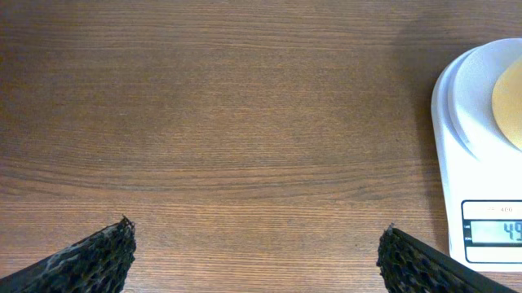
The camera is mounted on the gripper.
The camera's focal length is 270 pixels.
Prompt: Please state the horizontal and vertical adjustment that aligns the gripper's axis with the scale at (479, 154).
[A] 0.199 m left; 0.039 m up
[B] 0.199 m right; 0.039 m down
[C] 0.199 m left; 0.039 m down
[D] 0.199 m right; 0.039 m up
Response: B

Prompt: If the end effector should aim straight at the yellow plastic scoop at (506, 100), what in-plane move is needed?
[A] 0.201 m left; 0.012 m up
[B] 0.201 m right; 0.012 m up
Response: B

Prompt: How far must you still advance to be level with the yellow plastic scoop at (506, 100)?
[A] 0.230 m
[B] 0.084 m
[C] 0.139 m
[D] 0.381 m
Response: C

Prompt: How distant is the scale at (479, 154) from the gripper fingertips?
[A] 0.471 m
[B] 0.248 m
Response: B

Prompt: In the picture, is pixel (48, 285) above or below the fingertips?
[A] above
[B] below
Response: B

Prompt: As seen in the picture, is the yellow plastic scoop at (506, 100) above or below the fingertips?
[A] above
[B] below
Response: A

